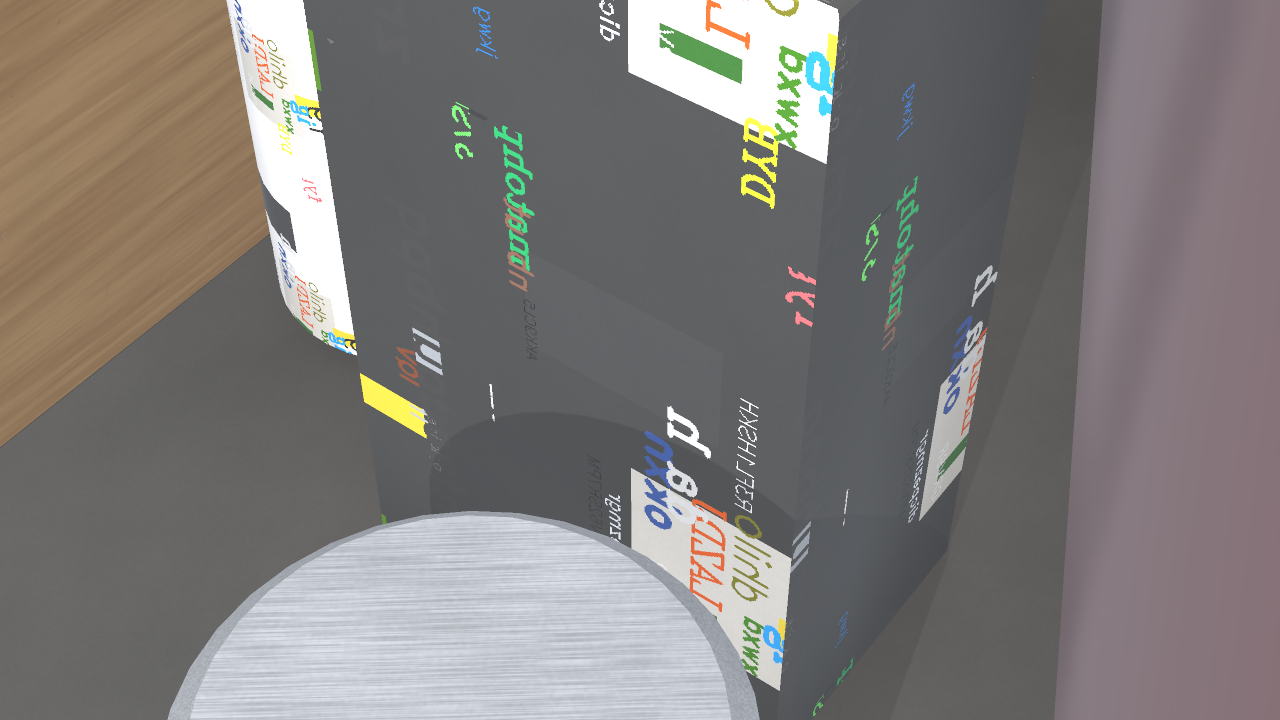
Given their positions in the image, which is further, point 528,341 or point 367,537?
point 528,341

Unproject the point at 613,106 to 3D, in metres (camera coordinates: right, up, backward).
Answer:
(-0.004, 0.035, -0.275)

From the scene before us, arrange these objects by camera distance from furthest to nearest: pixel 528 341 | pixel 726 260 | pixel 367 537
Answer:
1. pixel 528 341
2. pixel 726 260
3. pixel 367 537

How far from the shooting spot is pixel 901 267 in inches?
11.73

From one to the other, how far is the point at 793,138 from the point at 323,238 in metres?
0.169

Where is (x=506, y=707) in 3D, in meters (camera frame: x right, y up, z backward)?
(-0.016, -0.042, -0.242)

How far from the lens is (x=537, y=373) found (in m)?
0.330

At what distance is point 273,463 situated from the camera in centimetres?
41.3

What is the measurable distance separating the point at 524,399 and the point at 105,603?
0.107m

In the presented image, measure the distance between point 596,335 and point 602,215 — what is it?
0.087 feet

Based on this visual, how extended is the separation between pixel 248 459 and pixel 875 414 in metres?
0.153

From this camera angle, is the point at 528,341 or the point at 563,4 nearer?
the point at 563,4

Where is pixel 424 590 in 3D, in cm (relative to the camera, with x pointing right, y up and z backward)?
(-2.8, -3.0, -25.4)

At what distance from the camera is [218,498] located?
407 mm

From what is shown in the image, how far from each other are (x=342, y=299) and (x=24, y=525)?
0.079 meters

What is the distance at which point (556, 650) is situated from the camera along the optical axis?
24.8 cm

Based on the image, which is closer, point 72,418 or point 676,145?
point 676,145

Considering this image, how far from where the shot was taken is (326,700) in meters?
0.243

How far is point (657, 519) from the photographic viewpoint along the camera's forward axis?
13.16 inches

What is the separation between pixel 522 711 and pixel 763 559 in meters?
0.088

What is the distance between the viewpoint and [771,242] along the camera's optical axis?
10.71 inches

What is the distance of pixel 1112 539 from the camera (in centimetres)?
31.7

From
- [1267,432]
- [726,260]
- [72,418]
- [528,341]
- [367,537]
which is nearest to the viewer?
[1267,432]
